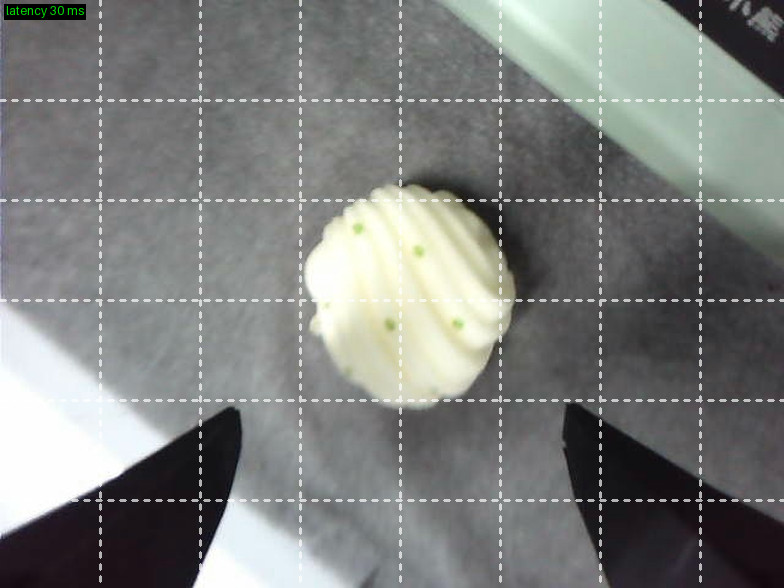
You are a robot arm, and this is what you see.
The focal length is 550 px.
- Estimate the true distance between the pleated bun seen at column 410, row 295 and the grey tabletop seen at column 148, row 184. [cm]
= 9.3
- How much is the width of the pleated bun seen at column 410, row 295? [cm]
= 5.5
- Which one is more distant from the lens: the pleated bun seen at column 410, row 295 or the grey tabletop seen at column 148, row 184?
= grey tabletop
